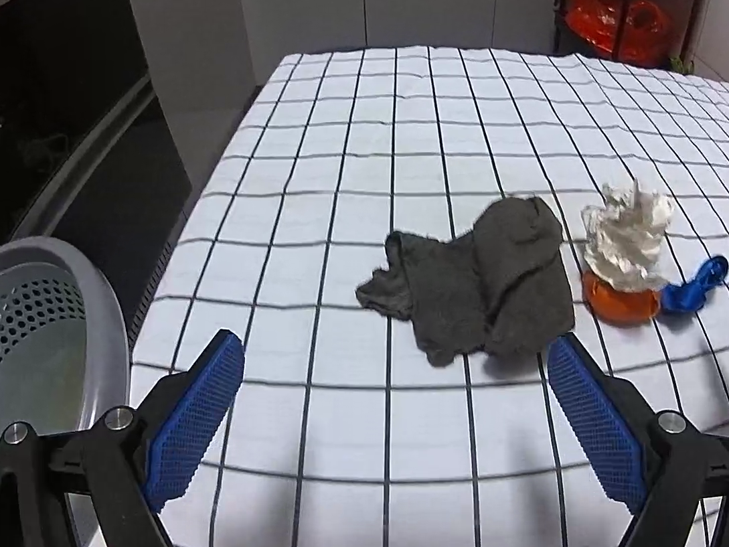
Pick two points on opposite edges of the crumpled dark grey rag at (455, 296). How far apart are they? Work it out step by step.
Real span ~ 9.4 cm
Edge pixels: (388, 317), (562, 264)
Span in pixels = sqrt((562 - 388)**2 + (317 - 264)**2) = 182 px
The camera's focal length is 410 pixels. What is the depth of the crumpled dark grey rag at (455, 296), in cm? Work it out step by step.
Depth = focal length * real span / span in pixels = 410 * 9.4 / 182 = 21.2 cm
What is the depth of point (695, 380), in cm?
17.3
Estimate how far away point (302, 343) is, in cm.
20.3
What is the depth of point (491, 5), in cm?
97.4
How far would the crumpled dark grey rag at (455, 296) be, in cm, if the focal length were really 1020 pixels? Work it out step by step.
Depth = focal length * real span / span in pixels = 1020 * 9.4 / 182 = 52.7 cm
